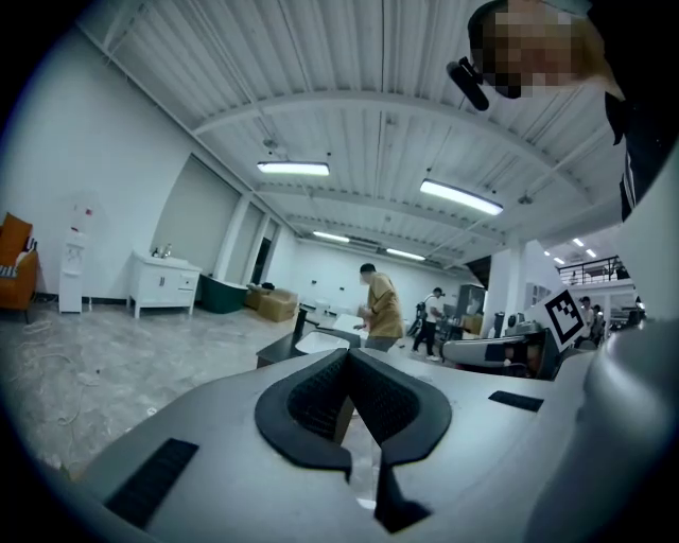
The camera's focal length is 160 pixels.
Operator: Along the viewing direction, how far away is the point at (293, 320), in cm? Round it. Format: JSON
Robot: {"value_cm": 380}
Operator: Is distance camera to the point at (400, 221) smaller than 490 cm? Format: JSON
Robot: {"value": true}
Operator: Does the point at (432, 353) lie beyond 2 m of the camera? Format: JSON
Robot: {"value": true}
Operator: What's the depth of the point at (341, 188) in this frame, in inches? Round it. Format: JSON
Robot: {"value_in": 112}
